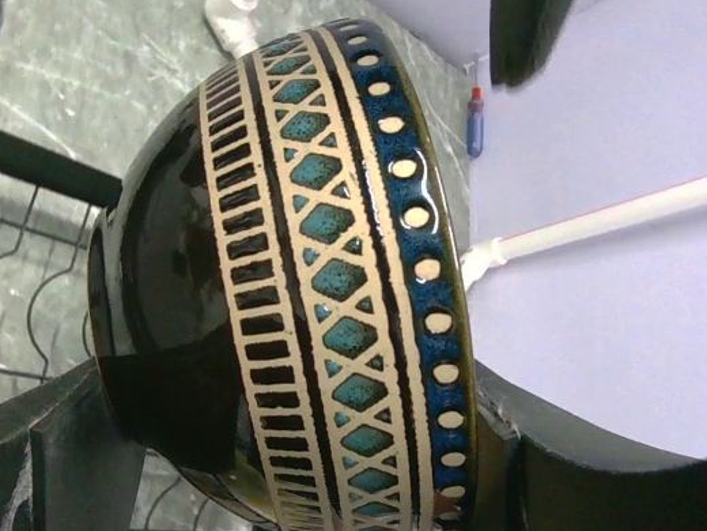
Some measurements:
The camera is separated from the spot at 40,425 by 0.082 metres.
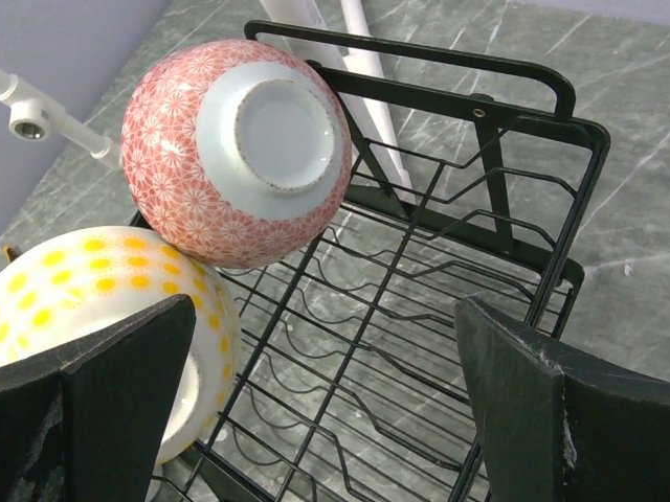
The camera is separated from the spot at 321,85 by 0.218 metres.
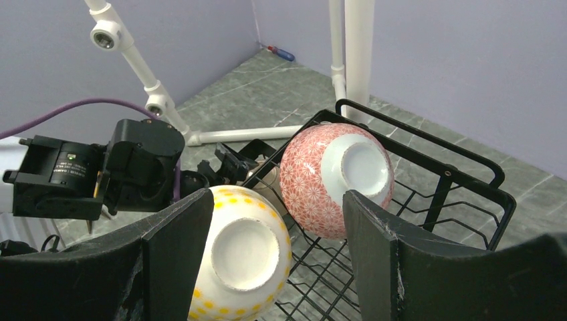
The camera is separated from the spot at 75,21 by 0.568 metres.
